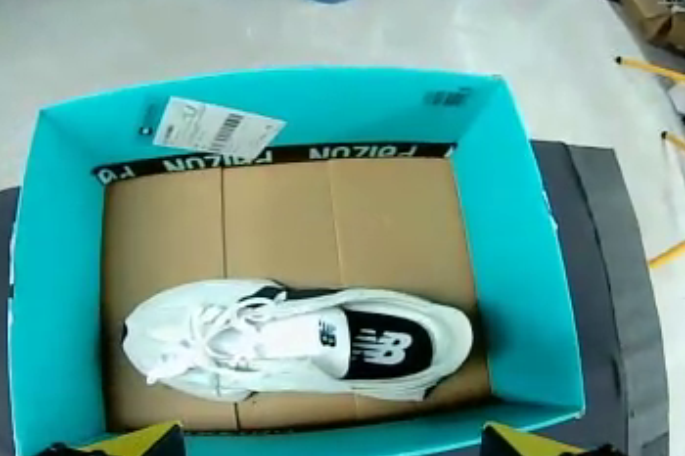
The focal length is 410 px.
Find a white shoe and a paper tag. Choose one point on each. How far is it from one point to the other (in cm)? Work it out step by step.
White shoe: pixel (224, 341), depth ≈ 30.0 cm
Paper tag: pixel (194, 126), depth ≈ 33.5 cm
Gap in the image plane ≈ 18.9 cm
Depth gap = 33.5 - 30.0 = 3.5 cm
Straight-line distance = sqrt(gap in the image plane^2 + depth gap^2) = sqrt(18.9^2 + 3.5^2) = 19.2 cm
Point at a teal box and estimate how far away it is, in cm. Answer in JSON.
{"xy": [85, 141], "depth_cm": 32.0}
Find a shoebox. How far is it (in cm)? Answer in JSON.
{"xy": [390, 179], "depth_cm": 43.3}
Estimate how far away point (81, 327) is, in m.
0.329
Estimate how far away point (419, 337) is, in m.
0.349
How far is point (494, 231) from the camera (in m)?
0.362
